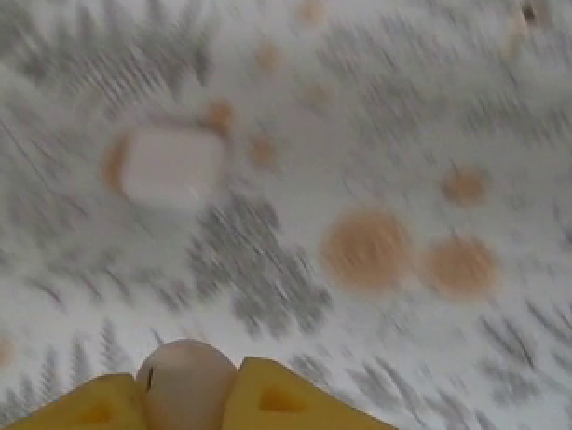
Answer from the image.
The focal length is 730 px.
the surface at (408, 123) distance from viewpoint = 36.8 cm
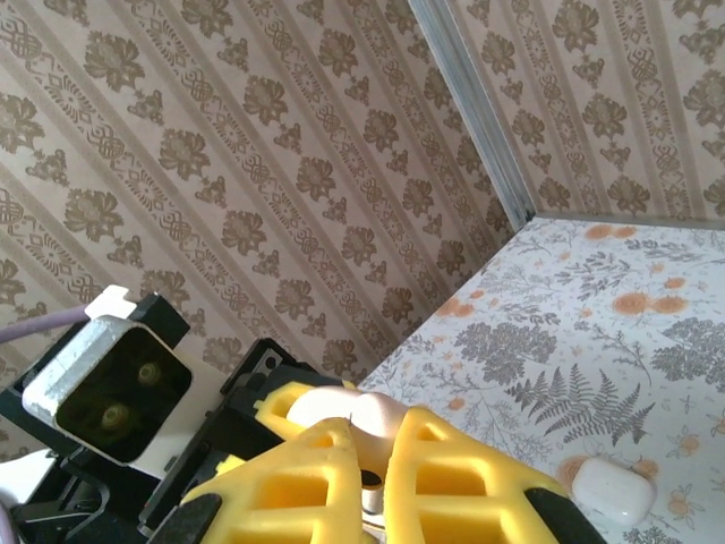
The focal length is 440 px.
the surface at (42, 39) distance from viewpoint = 52.1 cm
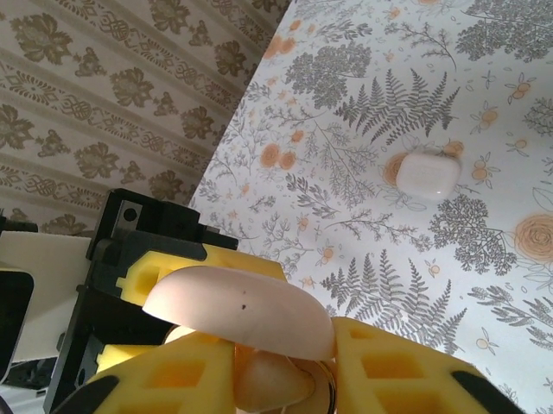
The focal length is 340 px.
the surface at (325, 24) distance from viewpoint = 53.0 cm
